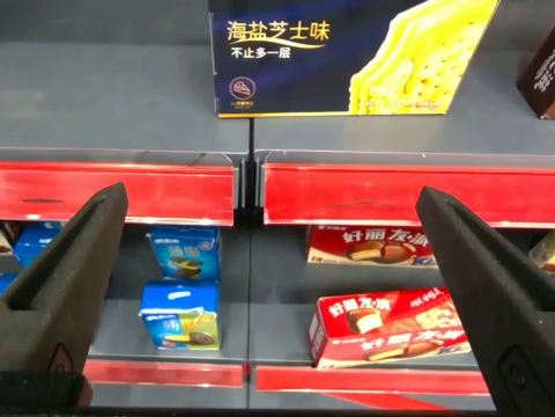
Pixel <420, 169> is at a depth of 0.25 m.
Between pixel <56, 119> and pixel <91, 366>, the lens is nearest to pixel <56, 119>.
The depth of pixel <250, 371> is 0.59 m.
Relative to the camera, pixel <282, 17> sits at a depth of 0.22 m.
